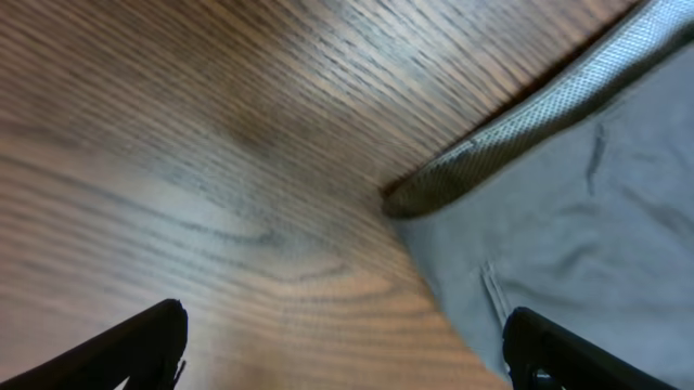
The axial distance from the jaws to the grey fabric at pixel 562,242 is 3.1 inches.
The left-right offset of the grey fabric at pixel 562,242 with respect to the end effector is 4.3 inches to the right.
